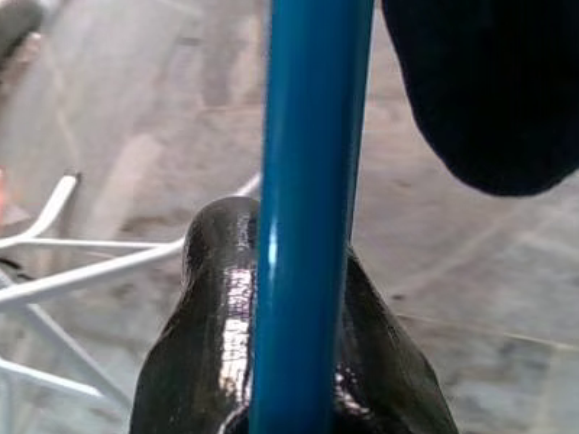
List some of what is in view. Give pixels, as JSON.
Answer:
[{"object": "blue bar", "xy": [304, 142]}]

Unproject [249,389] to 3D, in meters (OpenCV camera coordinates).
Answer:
(-0.004, 0.018, 0.061)

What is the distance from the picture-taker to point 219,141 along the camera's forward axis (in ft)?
3.40

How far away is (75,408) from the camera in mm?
1014

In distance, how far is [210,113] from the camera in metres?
1.07

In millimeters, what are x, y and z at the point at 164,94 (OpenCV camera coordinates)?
(-254, -248, 1162)

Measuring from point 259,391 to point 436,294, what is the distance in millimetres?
736

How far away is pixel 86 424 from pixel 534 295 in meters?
0.74

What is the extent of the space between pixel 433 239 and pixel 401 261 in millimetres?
50

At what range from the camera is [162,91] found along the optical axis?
1168 mm

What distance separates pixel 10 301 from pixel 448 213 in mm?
548

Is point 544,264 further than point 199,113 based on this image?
No

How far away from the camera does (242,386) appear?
6.1 centimetres

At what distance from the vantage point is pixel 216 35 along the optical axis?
3.720 ft

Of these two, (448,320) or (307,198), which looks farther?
(448,320)

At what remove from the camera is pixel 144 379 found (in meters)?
0.07

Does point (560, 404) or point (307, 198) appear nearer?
point (307, 198)

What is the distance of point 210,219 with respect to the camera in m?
0.09
